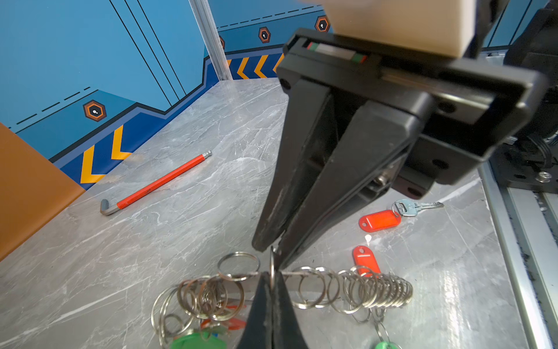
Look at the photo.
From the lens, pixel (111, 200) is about 15.9 inches away.
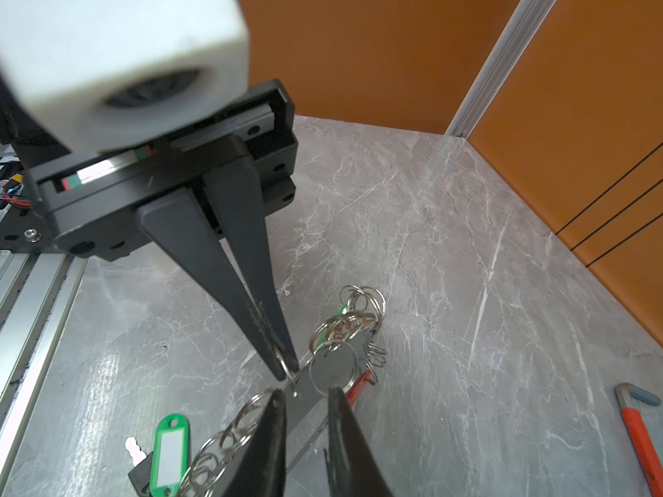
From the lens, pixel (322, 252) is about 14.1 inches away.
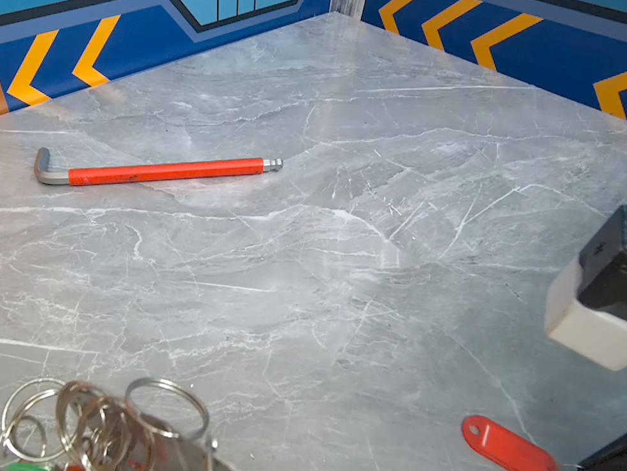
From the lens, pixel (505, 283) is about 14.2 inches away.
